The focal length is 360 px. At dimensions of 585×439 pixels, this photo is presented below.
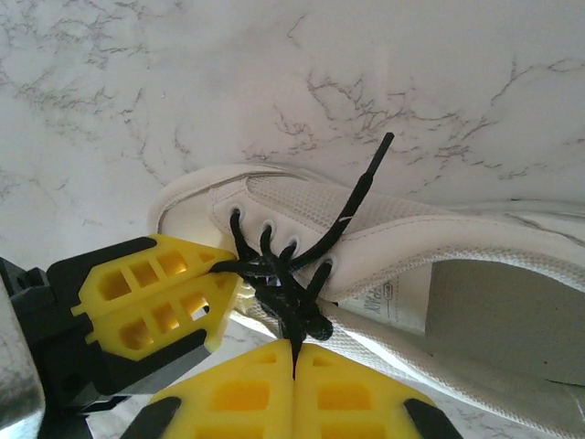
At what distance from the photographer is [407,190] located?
175mm

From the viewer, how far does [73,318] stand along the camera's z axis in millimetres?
119

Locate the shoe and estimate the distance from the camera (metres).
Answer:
(475,247), 0.100 metres

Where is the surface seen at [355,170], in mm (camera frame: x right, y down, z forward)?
(32, -27, 185)

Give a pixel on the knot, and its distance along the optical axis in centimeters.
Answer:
(292, 306), 11.5 centimeters

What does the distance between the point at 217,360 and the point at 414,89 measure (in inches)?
8.46

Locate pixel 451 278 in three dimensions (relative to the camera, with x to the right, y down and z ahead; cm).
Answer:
(7.3, 2.6, 16.4)

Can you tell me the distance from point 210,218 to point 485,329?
135mm

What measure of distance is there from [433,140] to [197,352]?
137 mm

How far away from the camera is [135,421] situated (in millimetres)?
58

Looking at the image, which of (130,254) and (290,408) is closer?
(290,408)

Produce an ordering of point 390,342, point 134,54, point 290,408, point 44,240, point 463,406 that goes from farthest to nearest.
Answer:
point 44,240, point 134,54, point 463,406, point 390,342, point 290,408

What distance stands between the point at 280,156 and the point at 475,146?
0.326 ft

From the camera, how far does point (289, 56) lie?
0.627 feet

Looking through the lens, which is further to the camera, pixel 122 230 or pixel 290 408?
pixel 122 230

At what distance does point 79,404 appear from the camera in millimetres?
111

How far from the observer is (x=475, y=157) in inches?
6.24

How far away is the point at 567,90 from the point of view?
0.140m

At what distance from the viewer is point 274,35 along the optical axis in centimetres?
19.3
